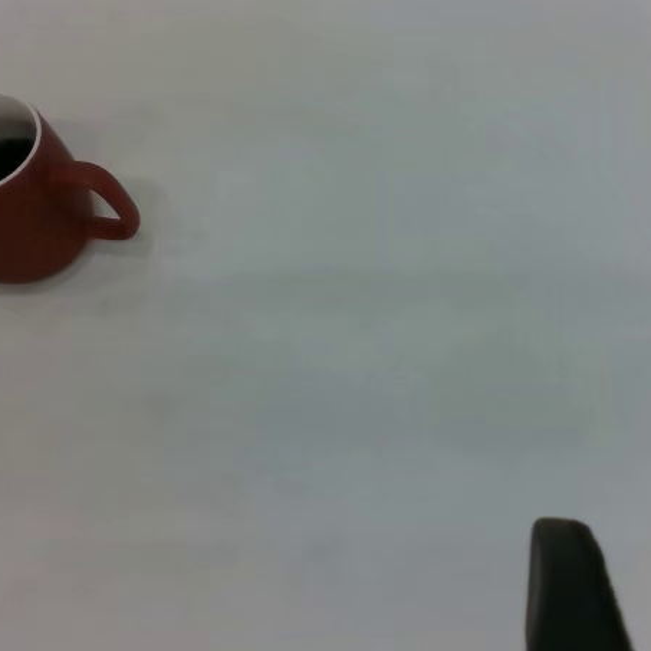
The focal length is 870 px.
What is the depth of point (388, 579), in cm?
47.7
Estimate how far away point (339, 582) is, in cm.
47.6
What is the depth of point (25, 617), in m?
0.467
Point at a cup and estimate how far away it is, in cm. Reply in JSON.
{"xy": [6, 204], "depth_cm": 50.8}
